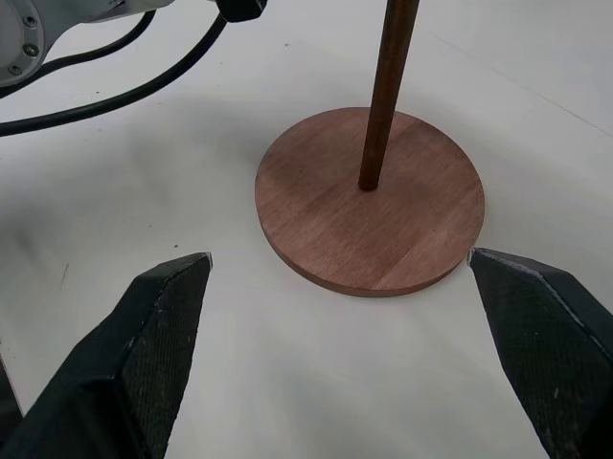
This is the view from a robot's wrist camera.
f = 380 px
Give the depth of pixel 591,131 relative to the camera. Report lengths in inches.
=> 10.7 in
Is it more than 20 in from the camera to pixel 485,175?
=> no
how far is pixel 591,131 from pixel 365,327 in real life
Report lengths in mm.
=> 231 mm
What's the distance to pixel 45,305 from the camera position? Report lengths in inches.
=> 7.9 in
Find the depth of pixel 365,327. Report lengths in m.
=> 0.190 m
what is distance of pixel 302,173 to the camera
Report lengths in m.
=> 0.232 m
